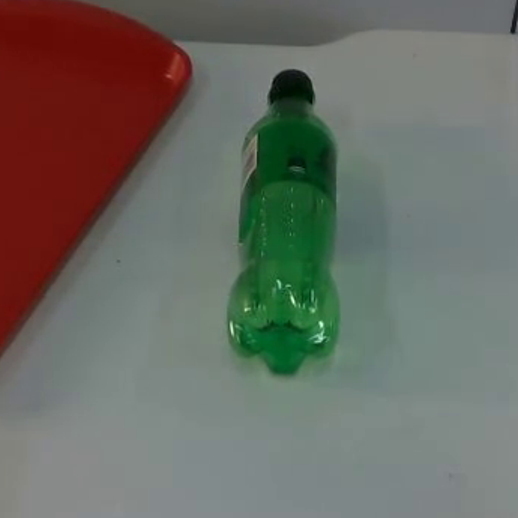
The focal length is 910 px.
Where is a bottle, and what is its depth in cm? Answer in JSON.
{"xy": [283, 302], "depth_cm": 47.4}
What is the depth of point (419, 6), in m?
0.714
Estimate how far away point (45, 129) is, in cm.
65.9
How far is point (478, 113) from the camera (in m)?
0.655
